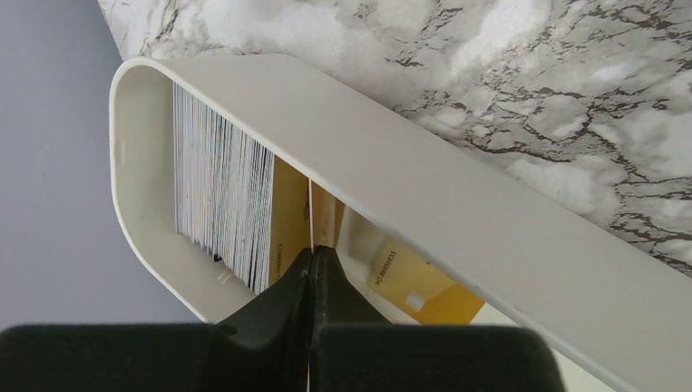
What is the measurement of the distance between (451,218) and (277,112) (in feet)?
0.23

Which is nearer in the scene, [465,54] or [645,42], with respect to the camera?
[645,42]

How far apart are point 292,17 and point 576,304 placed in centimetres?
16.8

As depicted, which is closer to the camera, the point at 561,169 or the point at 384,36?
the point at 561,169

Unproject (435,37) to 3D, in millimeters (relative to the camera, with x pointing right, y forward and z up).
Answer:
(36, 159, 63)

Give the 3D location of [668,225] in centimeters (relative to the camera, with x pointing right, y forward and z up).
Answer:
(11.1, 13.7, -1.0)

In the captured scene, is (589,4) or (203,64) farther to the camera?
(203,64)

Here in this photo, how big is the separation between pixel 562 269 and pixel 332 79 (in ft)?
0.41

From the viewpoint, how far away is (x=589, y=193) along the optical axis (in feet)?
0.48

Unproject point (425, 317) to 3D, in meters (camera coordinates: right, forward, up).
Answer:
(0.038, 0.188, -0.058)

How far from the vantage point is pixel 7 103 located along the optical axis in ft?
0.84

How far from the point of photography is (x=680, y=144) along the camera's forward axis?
5.06 inches

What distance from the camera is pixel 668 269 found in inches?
5.45

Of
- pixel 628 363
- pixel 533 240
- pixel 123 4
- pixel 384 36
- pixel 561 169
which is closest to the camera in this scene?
pixel 628 363

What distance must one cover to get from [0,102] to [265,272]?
0.760 ft

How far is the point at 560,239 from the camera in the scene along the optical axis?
13.1 centimetres

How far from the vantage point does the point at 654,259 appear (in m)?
0.14

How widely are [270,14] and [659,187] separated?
0.18 meters

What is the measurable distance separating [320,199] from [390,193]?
0.163ft

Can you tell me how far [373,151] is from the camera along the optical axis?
138 millimetres

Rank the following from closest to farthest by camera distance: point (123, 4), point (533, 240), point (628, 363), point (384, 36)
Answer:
point (628, 363) < point (533, 240) < point (384, 36) < point (123, 4)

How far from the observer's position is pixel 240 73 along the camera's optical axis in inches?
6.10

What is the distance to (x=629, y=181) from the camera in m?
0.14
